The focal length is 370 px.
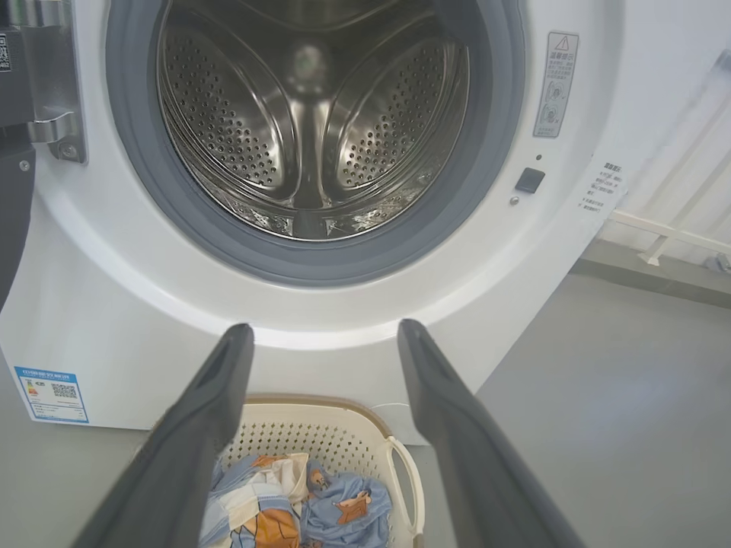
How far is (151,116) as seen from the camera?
26.2 cm

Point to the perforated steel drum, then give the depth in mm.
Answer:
(312,130), 557 mm

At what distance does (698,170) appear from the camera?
114.0 cm

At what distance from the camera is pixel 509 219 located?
368 millimetres

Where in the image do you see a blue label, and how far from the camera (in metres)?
(50,395), 0.386 metres

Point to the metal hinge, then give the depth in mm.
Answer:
(55, 91), 227 mm

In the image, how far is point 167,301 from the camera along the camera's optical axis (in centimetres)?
34.9

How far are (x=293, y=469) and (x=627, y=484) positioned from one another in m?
0.606

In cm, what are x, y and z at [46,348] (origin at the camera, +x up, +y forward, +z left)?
(-7.6, 34.8, 32.1)

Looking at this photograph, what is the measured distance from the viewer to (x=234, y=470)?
41.7 centimetres

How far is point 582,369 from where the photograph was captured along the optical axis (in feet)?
2.978

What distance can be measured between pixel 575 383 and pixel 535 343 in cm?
11.8

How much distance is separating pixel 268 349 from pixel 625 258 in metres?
1.374

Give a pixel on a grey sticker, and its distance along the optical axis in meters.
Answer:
[555,84], 0.299 meters

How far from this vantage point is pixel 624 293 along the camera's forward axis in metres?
1.343

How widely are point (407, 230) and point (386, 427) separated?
0.238 m

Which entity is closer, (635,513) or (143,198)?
(143,198)

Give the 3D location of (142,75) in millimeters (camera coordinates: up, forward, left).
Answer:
(138, 243, 154)

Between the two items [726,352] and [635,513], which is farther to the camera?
[726,352]

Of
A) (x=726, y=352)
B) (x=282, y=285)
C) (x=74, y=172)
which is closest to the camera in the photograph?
(x=74, y=172)

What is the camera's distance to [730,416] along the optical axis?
3.078ft

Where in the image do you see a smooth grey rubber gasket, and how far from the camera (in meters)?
(304, 262), 0.366 meters
